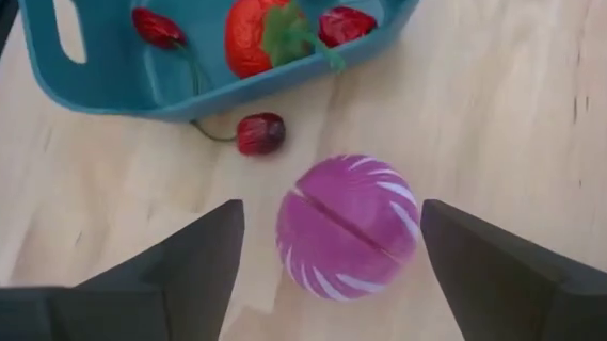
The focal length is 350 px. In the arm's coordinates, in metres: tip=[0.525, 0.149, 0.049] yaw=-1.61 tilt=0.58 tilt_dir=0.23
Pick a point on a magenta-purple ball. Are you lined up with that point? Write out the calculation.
Magenta-purple ball: pixel (350, 227)
Going straight down, the gripper lands at: (341, 210)
Offset right in the picture ≈ 0.003 m
Offset up in the picture ≈ -0.005 m
Picture right, in the arm's axes = (cos(yaw), sin(yaw)) = (cos(-1.61), sin(-1.61)) = (-0.039, -0.999)
Picture up, in the arm's axes = (-sin(yaw), cos(yaw)) = (0.999, -0.039)
Move = offset right * picture right + offset up * picture up = 0.003 * (-0.039, -0.999) + (-0.005) * (0.999, -0.039) = (-0.005, -0.003) m
Goal = tip + move = (0.525, 0.149) + (-0.005, -0.003) = (0.520, 0.146) m
Length of the move = sqrt((-0.005)^2 + (-0.003)^2) = 0.006 m
Lined up (within 0.02 m)? 0.006 < 0.02, so yes
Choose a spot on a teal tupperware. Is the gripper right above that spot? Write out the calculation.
Teal tupperware: pixel (204, 19)
Going straight down, the gripper lands at: (341, 210)
Offset right in the picture ≈ -0.072 m
Offset up in the picture ≈ 0.101 m
Picture right, in the arm's axes = (cos(yaw), sin(yaw)) = (cos(-1.61), sin(-1.61)) = (-0.039, -0.999)
Picture up, in the arm's axes = (-sin(yaw), cos(yaw)) = (0.999, -0.039)
Move = offset right * picture right + offset up * picture up = -0.072 * (-0.039, -0.999) + 0.101 * (0.999, -0.039) = (0.104, 0.068) m
Goal = tip + move = (0.525, 0.149) + (0.104, 0.068) = (0.629, 0.217) m
Length of the move = sqrt(0.104^2 + 0.068^2) = 0.124 m
Lined up (within 0.02 m)? 0.124 >= 0.02, so no
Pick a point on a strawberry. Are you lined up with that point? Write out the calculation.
Strawberry: pixel (260, 36)
Going straight down, the gripper lands at: (341, 210)
Offset right in the picture ≈ -0.033 m
Offset up in the picture ≈ 0.073 m
Picture right, in the arm's axes = (cos(yaw), sin(yaw)) = (cos(-1.61), sin(-1.61)) = (-0.039, -0.999)
Picture up, in the arm's axes = (-sin(yaw), cos(yaw)) = (0.999, -0.039)
Move = offset right * picture right + offset up * picture up = -0.033 * (-0.039, -0.999) + 0.073 * (0.999, -0.039) = (0.074, 0.030) m
Goal = tip + move = (0.525, 0.149) + (0.074, 0.030) = (0.599, 0.179) m
Length of the move = sqrt(0.074^2 + 0.030^2) = 0.080 m
Lined up (within 0.02 m)? 0.080 >= 0.02, so no
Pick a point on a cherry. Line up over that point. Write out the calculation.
Cherry: pixel (260, 133)
Going straight down, the gripper lands at: (341, 210)
Offset right in the picture ≈ -0.036 m
Offset up in the picture ≈ 0.035 m
Picture right, in the arm's axes = (cos(yaw), sin(yaw)) = (cos(-1.61), sin(-1.61)) = (-0.039, -0.999)
Picture up, in the arm's axes = (-sin(yaw), cos(yaw)) = (0.999, -0.039)
Move = offset right * picture right + offset up * picture up = -0.036 * (-0.039, -0.999) + 0.035 * (0.999, -0.039) = (0.036, 0.035) m
Goal = tip + move = (0.525, 0.149) + (0.036, 0.035) = (0.561, 0.184) m
Length of the move = sqrt(0.036^2 + 0.035^2) = 0.050 m
Lined up already (within 0.02 m)? 0.050 >= 0.02, so no
